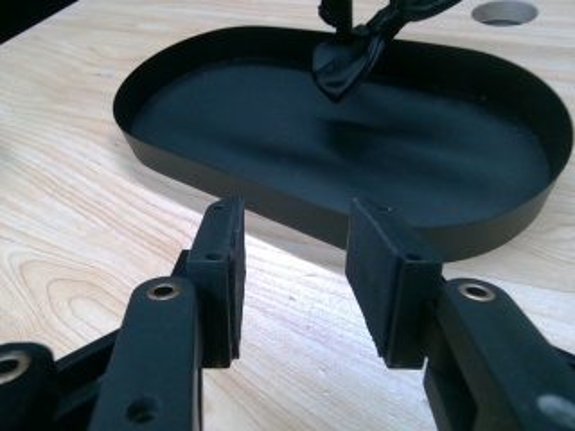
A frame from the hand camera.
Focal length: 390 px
At what distance from the camera does point <18, 24> appear? Measure in m. Tell me briefly.
Depth: 0.684 meters.

At what distance from the camera does point <371, 376> appear? Measure in m. Tell me briefly.
Depth: 0.163 meters.

At what distance from the camera does point <362, 263> appear? Measure in m. Tell me briefly.
Depth: 0.095 meters.

At what distance from the camera does point <437, 236> appear? Measure in m. Tell me briefly.
Depth: 0.174 meters.

At what distance from the camera does point <256, 176> appear? Measure in m. Tell me briefly.
Depth: 0.247 meters.

